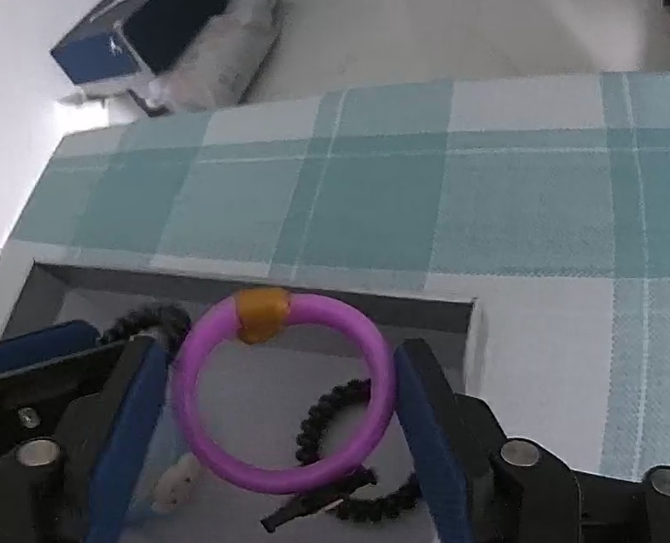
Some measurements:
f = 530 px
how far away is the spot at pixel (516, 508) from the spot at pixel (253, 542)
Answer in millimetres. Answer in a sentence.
The vector from the spot at pixel (253, 542) to the spot at pixel (516, 508) has a length of 134 mm.
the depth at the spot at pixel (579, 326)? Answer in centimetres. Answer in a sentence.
The spot at pixel (579, 326) has a depth from the camera of 17.5 cm.
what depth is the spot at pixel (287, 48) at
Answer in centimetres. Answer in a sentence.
The spot at pixel (287, 48) appears at a camera distance of 104.3 cm.
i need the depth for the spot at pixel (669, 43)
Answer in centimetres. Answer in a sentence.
The spot at pixel (669, 43) has a depth from the camera of 71.6 cm.
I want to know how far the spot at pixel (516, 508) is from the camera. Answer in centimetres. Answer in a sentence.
The camera sees the spot at pixel (516, 508) at a depth of 7.1 cm.
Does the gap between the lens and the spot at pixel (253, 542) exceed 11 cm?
Yes.
